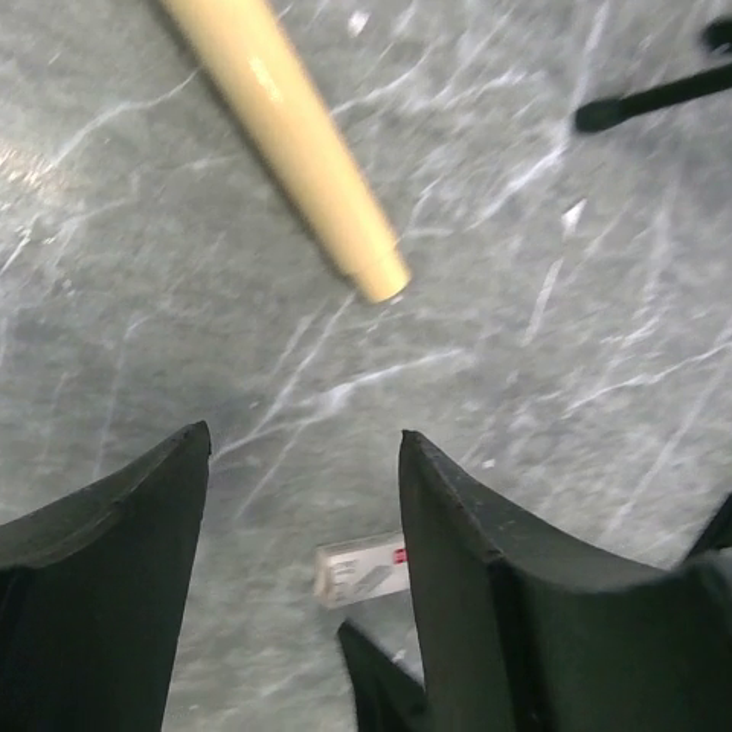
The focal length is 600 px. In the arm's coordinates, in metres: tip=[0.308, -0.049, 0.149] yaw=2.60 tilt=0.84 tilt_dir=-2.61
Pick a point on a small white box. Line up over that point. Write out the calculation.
Small white box: at (357, 571)
Where the gripper would land: (170, 362)
Gap right in the image ≈ 0.095 m
Gap up in the image ≈ -0.119 m
Image right, in the arm's axes = (cos(yaw), sin(yaw)) = (cos(2.60), sin(2.60)) = (-0.857, 0.516)
Image up, in the arm's axes = (-sin(yaw), cos(yaw)) = (-0.516, -0.857)
Move = gap right × image right + gap up × image up = 0.095 × (-0.857, 0.516) + (-0.119) × (-0.516, -0.857) = (-0.020, 0.151) m
Goal = tip + move = (0.308, -0.049) + (-0.020, 0.151) = (0.288, 0.102) m
Distance to move = √((-0.020)² + 0.151²) = 0.152 m
Lined up before moving (within 0.02 m)? 0.152 ≥ 0.02, so no
